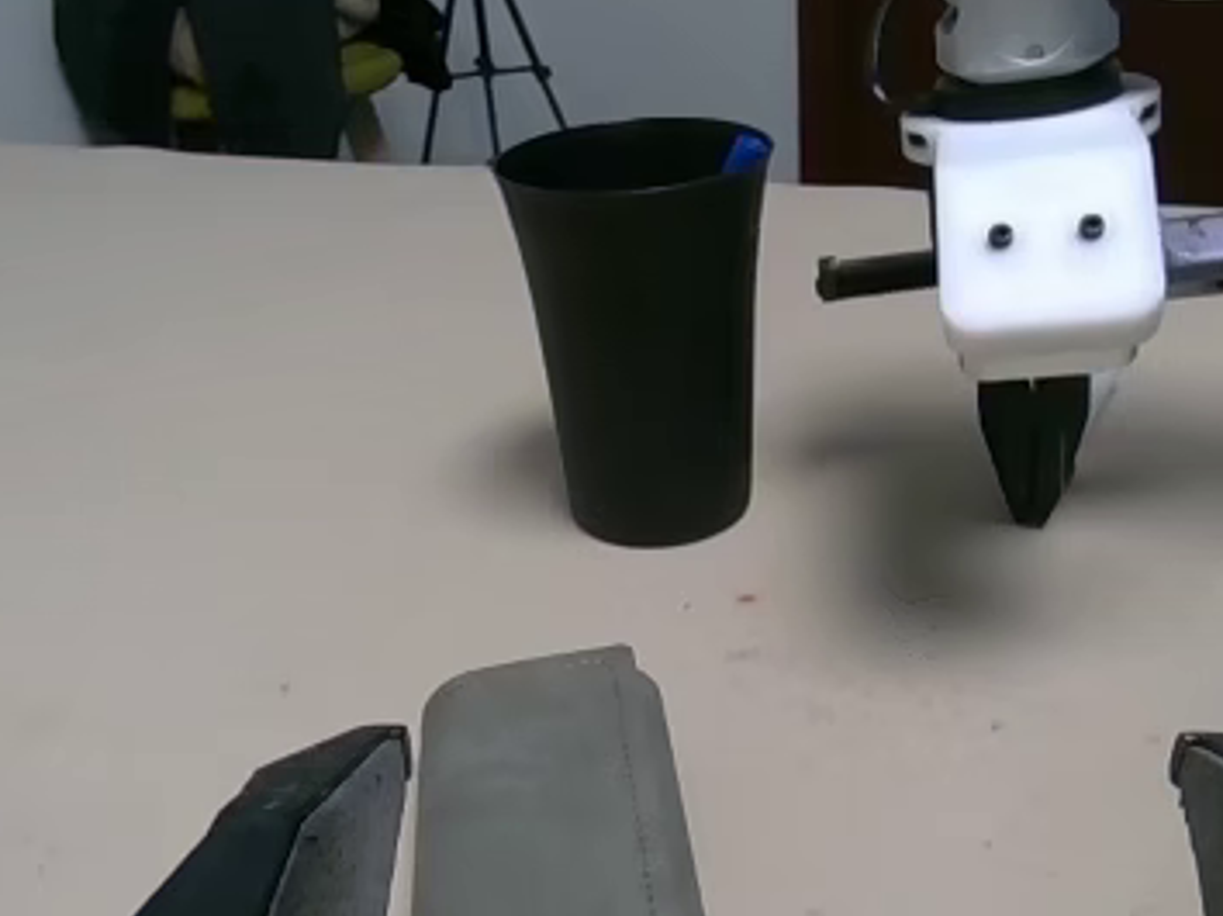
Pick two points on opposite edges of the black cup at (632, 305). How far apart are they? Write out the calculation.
Real size ~ 13.1 cm
Edges: (632, 122), (632, 544)
Size in the image = 544 - 122 = 422 px
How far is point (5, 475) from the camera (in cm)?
50.7
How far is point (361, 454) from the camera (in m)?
0.499
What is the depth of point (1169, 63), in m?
1.952
